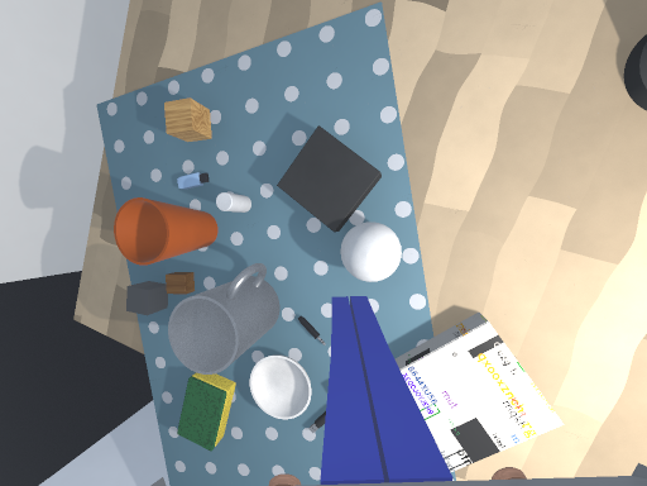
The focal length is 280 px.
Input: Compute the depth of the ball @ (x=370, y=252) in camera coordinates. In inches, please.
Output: about 10.9 in
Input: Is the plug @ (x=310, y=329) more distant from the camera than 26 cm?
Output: yes
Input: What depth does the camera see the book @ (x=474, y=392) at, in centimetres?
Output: about 29.7 cm
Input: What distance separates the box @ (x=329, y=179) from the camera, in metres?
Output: about 0.314 m
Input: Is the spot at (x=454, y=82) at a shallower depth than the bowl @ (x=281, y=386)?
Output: yes
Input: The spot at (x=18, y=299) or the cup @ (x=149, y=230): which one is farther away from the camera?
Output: the spot at (x=18, y=299)
